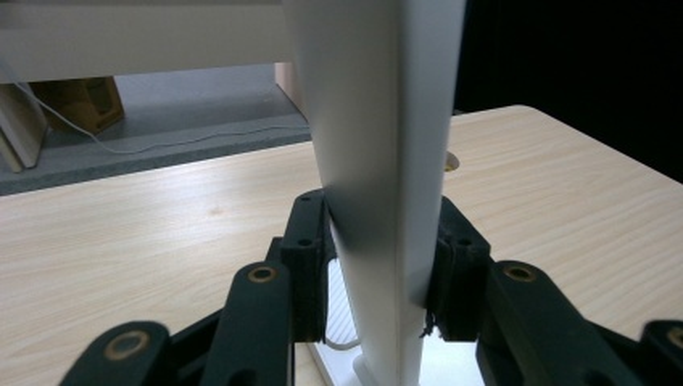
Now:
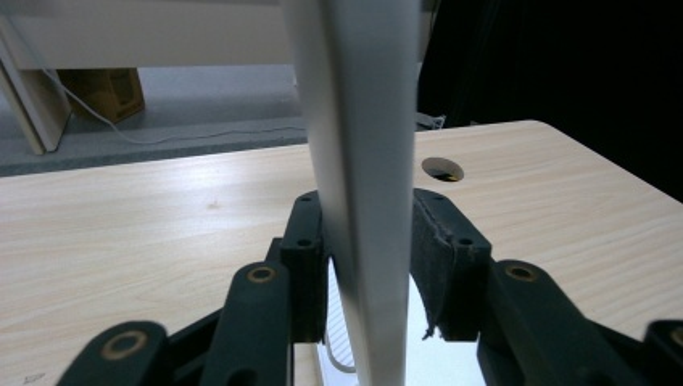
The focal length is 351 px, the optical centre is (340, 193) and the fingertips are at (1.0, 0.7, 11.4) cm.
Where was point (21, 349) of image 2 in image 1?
[37, 371]
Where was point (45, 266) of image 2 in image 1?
[51, 285]
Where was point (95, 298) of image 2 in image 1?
[107, 313]
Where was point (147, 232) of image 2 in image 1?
[151, 243]
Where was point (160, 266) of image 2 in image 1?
[168, 276]
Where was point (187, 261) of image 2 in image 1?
[196, 269]
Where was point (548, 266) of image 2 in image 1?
[547, 247]
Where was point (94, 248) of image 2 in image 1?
[98, 263]
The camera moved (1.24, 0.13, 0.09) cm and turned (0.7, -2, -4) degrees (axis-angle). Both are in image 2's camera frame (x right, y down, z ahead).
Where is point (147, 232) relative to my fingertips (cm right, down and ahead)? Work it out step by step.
In image 1: (151, 243)
Lens distortion: small
With the camera's turn undone = (151, 243) rotated by (-0.7, 2, 4) degrees = (163, 234)
Parallax in x = 163 - 147 = 16 px
Pixels from centre = 163 - 340 = -177 px
Depth = (focal length * move right - pixels from centre * move ahead) / parallax = (351 * 1.24 - (-177) * 0.09) / 16 = (435.24 - (-15.93)) / 16 = 451.17 / 16 = 28.2 cm
Right of the camera ≈ -15.7 cm
Down from the camera ≈ 3.1 cm
Offset = (right, down, depth) - fingertips = (-15.7, 3.1, 28.2) - (1.0, 0.7, 11.4) = (-16.7, 2.4, 16.8) cm
Between the fingers? no
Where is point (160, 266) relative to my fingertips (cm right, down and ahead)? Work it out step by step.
In image 1: (168, 276)
Lens distortion: small
With the camera's turn undone = (168, 276) rotated by (-0.7, 2, 4) degrees = (177, 268)
Parallax in x = 177 - 160 = 17 px
Pixels from centre = 177 - 340 = -163 px
Depth = (focal length * move right - pixels from centre * move ahead) / parallax = (351 * 1.24 - (-163) * 0.09) / 17 = (435.24 - (-14.67)) / 17 = 449.91 / 17 = 26.5 cm
Right of the camera ≈ -13.8 cm
Down from the camera ≈ 5.5 cm
Offset = (right, down, depth) - fingertips = (-13.8, 5.5, 26.5) - (1.0, 0.7, 11.4) = (-14.8, 4.8, 15.1) cm
Between the fingers? no
